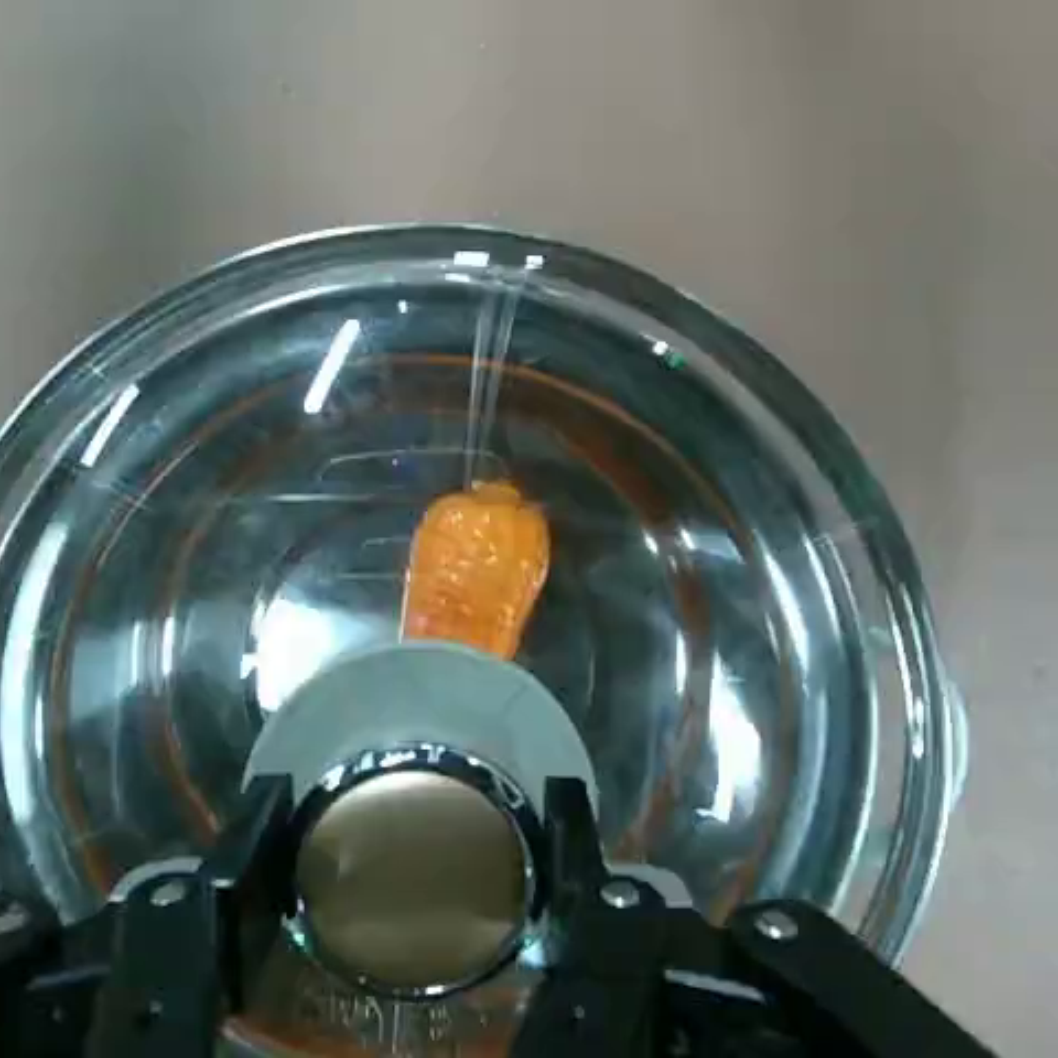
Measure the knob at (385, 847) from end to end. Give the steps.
Actual size: about 6.3 cm
Endpoints: (326, 967), (483, 653)
Apparent size = sqrt((483 - 326)^2 + (967 - 653)^2) = 351 px
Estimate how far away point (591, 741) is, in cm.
29.6
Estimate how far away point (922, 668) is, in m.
0.213
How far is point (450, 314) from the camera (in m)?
0.229
